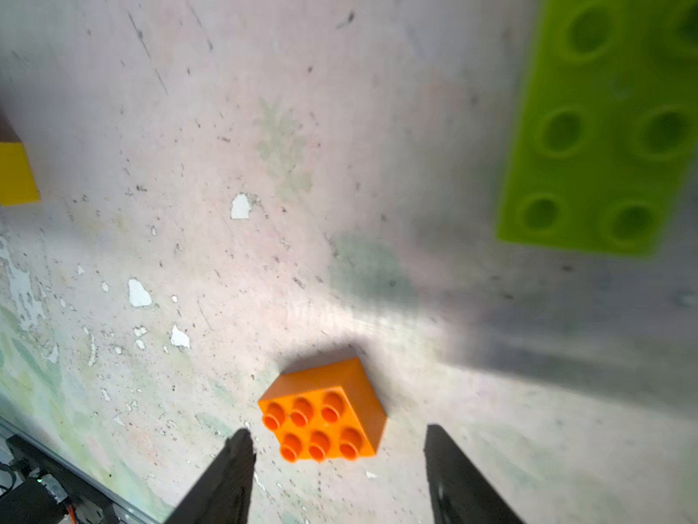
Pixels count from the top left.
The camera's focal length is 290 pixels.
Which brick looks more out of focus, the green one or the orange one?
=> The green brick looks blurrier than the orange one.
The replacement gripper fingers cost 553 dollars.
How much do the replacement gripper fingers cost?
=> They cost 553 dollars.
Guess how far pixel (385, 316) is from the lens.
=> Roughly 0.121 m
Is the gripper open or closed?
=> The gripper is open, with a gap between its two dark fingers.
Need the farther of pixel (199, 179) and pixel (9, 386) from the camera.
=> Pixel (9, 386)
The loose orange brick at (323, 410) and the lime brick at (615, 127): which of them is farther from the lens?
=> The loose orange brick
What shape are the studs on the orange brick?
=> The studs are round, like short cylinders.
